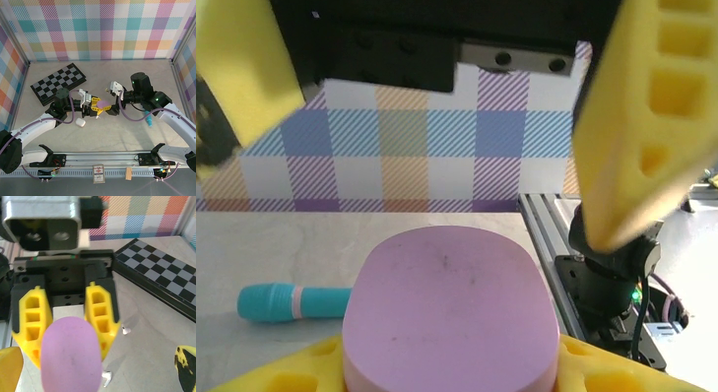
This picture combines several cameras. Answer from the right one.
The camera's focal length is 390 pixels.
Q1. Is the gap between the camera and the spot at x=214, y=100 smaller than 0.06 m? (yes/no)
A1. no

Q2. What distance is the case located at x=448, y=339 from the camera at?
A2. 0.06 m

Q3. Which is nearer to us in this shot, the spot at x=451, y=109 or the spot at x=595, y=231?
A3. the spot at x=595, y=231

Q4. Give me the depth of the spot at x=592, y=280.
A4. 0.45 m

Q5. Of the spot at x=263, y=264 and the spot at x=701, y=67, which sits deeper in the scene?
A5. the spot at x=263, y=264

